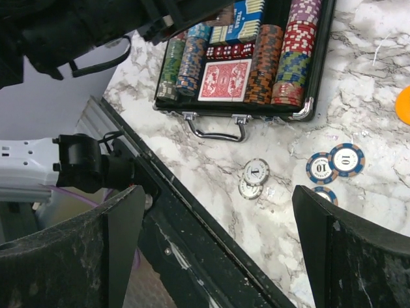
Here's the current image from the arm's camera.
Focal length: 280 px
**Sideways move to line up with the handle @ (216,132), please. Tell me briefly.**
My estimate is 1.5 cm left.

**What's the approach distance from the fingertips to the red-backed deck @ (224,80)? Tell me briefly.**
Roughly 28.6 cm.

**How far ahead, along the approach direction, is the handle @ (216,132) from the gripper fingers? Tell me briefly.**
About 24.0 cm, forward only.

